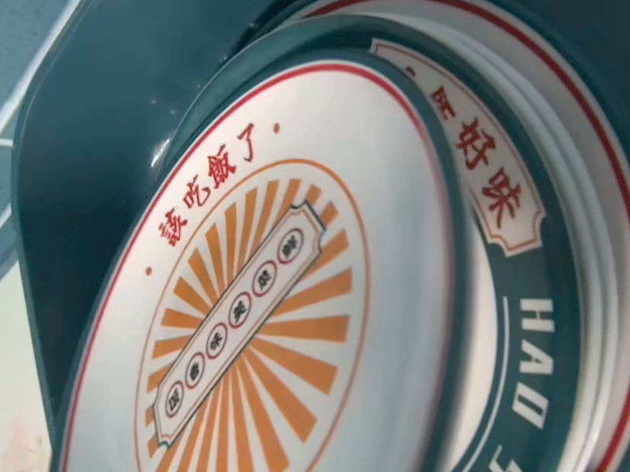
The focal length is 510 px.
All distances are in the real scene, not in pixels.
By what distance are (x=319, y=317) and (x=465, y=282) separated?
0.165 feet

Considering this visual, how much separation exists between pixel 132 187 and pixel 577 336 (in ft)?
0.70

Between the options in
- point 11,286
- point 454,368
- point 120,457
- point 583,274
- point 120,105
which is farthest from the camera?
point 11,286

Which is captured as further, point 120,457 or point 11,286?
point 11,286

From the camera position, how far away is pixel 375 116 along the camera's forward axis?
12.6 cm

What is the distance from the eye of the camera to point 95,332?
0.20 meters

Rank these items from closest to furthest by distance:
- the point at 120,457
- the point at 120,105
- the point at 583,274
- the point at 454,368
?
the point at 454,368, the point at 583,274, the point at 120,457, the point at 120,105

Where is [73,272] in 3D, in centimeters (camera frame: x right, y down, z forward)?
(-11.2, 1.7, 24.1)

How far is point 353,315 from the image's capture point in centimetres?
11.5

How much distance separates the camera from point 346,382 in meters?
0.11

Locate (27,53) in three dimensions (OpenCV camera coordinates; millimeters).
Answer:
(-152, -90, 278)

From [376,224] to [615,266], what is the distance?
6.0 cm

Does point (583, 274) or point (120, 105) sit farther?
point (120, 105)

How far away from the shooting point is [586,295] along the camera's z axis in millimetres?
121

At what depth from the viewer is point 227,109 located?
18.4cm

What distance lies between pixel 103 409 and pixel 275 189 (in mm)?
99

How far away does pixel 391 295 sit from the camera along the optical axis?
0.341 ft

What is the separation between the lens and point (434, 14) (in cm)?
16.0

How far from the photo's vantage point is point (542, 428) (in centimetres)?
12.6

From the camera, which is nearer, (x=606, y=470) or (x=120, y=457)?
(x=606, y=470)

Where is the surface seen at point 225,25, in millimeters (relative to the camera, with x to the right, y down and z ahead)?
(-37, -83, 222)

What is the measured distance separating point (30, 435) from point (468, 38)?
0.41 meters
